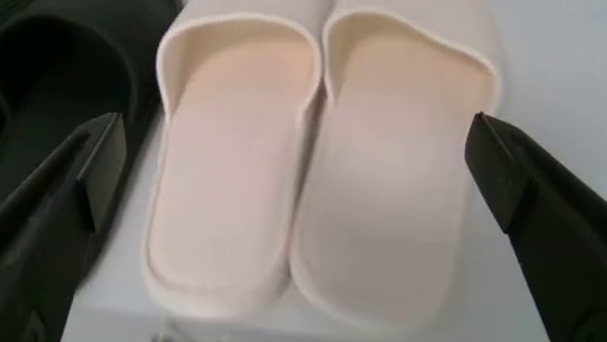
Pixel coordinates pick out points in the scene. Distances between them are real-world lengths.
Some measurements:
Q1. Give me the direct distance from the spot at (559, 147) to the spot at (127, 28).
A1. 27.9 cm or so.

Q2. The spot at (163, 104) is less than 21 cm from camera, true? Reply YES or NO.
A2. NO

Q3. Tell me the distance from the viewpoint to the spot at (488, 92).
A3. The spot at (488, 92) sits about 27.9 cm away.

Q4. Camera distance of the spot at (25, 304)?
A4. 7.1 cm from the camera.

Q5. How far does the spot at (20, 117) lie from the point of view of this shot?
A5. The spot at (20, 117) sits about 27.8 cm away.

